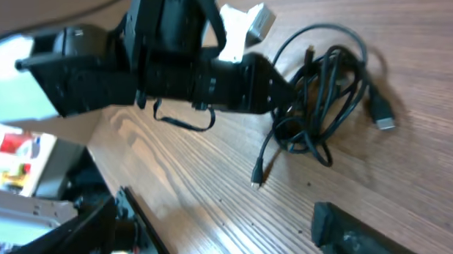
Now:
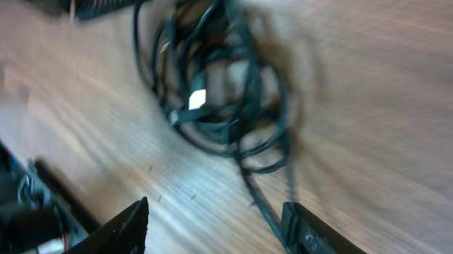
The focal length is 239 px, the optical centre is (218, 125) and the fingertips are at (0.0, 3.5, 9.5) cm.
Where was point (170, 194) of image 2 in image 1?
[232, 222]
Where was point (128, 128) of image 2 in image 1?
[208, 169]
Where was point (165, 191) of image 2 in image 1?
[228, 219]
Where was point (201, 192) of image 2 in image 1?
[259, 221]
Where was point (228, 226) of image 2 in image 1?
[277, 251]
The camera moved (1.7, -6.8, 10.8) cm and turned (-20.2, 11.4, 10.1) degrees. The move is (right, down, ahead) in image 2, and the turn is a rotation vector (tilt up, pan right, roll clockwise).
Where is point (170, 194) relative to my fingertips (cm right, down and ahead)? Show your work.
In image 1: (232, 222)
Lens distortion: small
Without the rotation = (232, 222) rotated by (20.2, -11.4, -10.1) degrees = (193, 134)
Shift in y = 134 − 194 = -60 px
Pixels from centre = 134 − 125 = 9 px
Depth = (focal length × move down − pixels from centre × move ahead) ÷ shift = (239 × (-6.8) − 9 × 10.8) ÷ (-60) = (-1625.2 − 97.2) ÷ (-60) = -1722.4 ÷ (-60) = 28.7 cm
Right of the camera = (x − centre x) × depth ÷ focal length = (170 − 218) × 28.7 ÷ 239 = -5.8 cm
Down from the camera = (y − centre y) × depth ÷ focal length = (194 − 125) × 28.7 ÷ 239 = 8.3 cm
Offset = (right, down, depth) − fingertips = (-5.8, 8.3, 28.7) − (0.0, 3.5, 9.5) = (-5.8, 4.8, 19.2) cm
Is that point where the fingertips would close? no
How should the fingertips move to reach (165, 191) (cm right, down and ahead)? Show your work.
In image 1: (228, 219)
Lens distortion: small
Without the rotation = (228, 219) rotated by (20.2, -11.4, -10.1) degrees = (189, 132)
Shift in y = 132 − 191 = -59 px
Pixels from centre = 132 − 125 = 7 px
Depth = (focal length × move down − pixels from centre × move ahead) ÷ shift = (239 × (-6.8) − 7 × 10.8) ÷ (-59) = (-1625.2 − 75.6) ÷ (-59) = -1700.8 ÷ (-59) = 28.8 cm
Right of the camera = (x − centre x) × depth ÷ focal length = (165 − 218) × 28.8 ÷ 239 = -6.4 cm
Down from the camera = (y − centre y) × depth ÷ focal length = (191 − 125) × 28.8 ÷ 239 = 8.0 cm
Offset = (right, down, depth) − fingertips = (-6.4, 8.0, 28.8) − (0.0, 3.5, 9.5) = (-6.4, 4.5, 19.3) cm
Is that point where the fingertips would close? no
